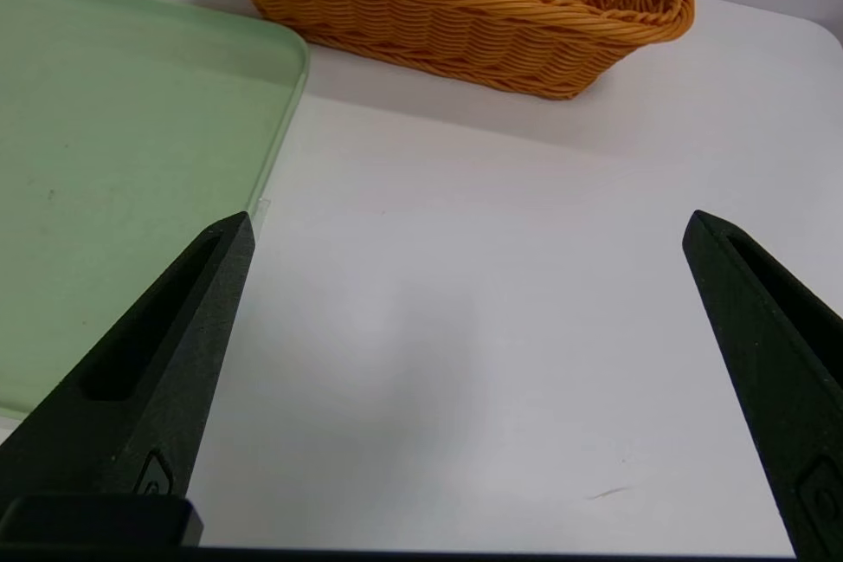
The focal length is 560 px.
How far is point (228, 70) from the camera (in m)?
0.356
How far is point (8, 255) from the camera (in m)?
0.276
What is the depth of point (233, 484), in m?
0.239
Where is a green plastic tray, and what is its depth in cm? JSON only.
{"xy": [77, 106], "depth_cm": 32.7}
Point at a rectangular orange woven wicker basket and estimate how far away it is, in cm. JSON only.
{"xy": [434, 19], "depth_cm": 32.5}
